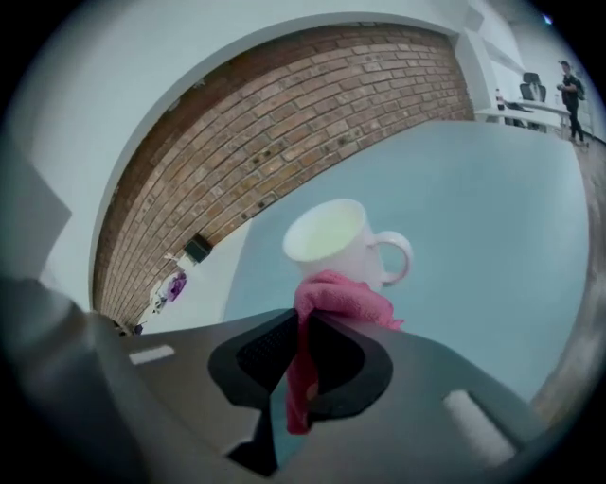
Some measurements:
Locate the cloth with one point. Write NOT_FOUND for anything that's not in the picture.
Answer:
(333, 295)
Is distance camera to the spot at (223, 217) smaller than 1700 mm?
Answer:
yes
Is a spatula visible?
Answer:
no
Depth to the spot at (396, 129), please. Give it in millimetres.
Answer:
It's 580 mm away.
